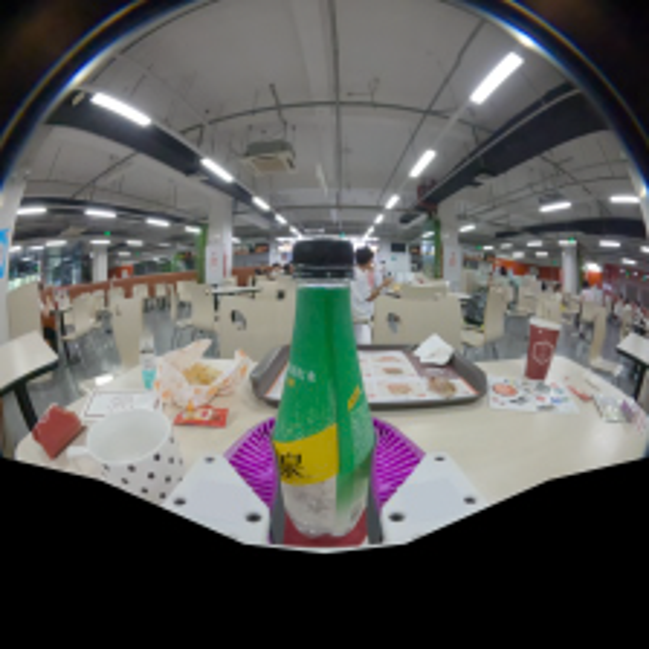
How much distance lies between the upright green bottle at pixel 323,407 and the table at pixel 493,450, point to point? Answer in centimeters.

28.0 cm

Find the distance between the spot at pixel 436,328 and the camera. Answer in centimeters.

79.4 cm

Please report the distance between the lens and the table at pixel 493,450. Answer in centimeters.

23.1 cm

